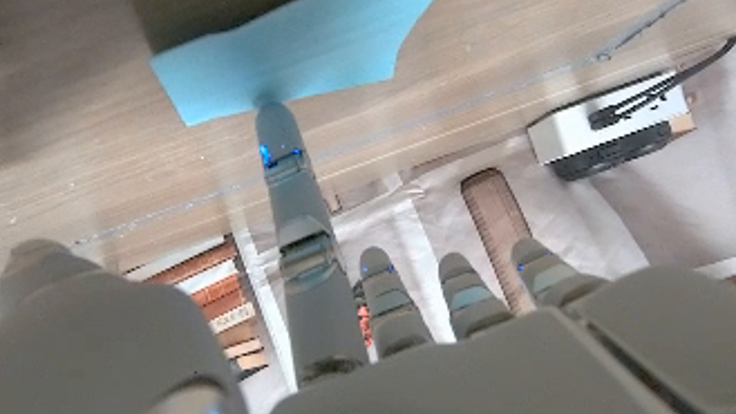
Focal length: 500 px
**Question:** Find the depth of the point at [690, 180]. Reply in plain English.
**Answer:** Roughly 61.1 cm from the viewpoint.

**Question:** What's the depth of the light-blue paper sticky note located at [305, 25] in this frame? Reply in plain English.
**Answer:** Approximately 12.6 cm.

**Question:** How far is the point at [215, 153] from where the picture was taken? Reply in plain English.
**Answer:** 21.9 cm from the camera.

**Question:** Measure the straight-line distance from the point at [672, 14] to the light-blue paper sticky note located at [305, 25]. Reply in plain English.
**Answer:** The distance is about 24.8 cm.

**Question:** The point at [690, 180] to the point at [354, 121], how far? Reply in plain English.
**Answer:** About 52.2 cm apart.

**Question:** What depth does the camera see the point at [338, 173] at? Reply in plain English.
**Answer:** Its depth is about 42.0 cm.

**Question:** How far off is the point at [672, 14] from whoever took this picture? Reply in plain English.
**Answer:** The depth is 28.5 cm.

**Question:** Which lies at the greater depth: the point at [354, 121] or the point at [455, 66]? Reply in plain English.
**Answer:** The point at [354, 121], by depth.

